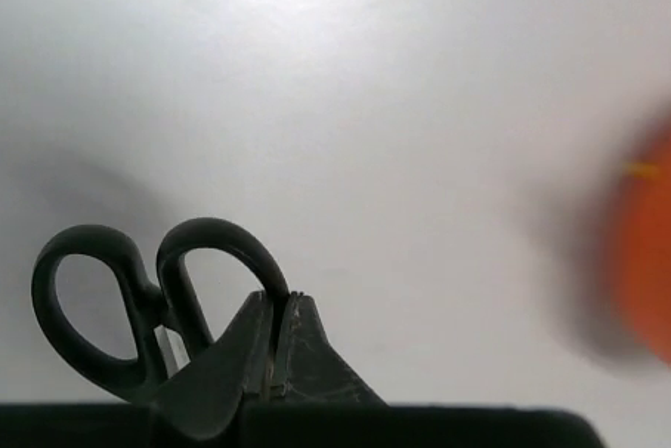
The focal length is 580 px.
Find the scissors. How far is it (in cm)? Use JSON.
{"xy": [169, 303], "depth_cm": 17.7}
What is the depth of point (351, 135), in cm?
24.2
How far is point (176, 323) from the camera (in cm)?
17.9
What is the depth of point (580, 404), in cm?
33.7
